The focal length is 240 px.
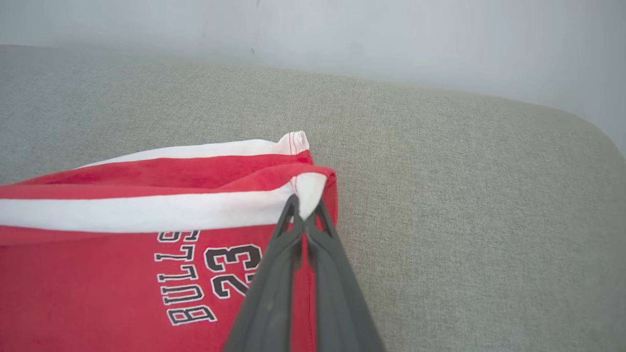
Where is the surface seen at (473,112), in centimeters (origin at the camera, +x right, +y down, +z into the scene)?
(18.7, -9.6, 27.5)

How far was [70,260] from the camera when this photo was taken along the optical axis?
0.562 feet

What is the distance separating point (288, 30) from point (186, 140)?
29.9 cm

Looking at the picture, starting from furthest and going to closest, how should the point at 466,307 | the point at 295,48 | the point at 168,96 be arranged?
the point at 295,48 → the point at 168,96 → the point at 466,307

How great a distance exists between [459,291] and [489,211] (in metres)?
0.081

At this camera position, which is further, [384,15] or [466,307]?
[384,15]

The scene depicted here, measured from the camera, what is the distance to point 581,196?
0.228 metres

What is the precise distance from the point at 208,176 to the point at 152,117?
0.114m

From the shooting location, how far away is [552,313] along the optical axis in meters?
0.178

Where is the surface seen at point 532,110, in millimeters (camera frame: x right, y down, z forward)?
(275, -106, 290)

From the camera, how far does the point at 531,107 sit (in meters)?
0.293

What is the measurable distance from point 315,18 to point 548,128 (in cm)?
36.6

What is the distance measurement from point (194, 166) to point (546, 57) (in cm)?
54.8

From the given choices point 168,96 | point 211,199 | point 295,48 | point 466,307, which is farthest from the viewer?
point 295,48

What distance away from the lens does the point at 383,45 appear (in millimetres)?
405

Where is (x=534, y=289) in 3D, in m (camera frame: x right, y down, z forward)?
(0.178, 0.077, 0.185)

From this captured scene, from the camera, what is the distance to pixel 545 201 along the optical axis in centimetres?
22.1

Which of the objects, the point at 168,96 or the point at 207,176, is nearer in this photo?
the point at 207,176

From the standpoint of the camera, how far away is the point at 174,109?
0.853 ft

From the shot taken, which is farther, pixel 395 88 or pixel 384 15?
pixel 384 15

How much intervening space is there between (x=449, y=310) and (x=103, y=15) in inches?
27.85

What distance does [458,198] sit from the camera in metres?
0.217

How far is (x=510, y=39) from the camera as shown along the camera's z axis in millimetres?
358
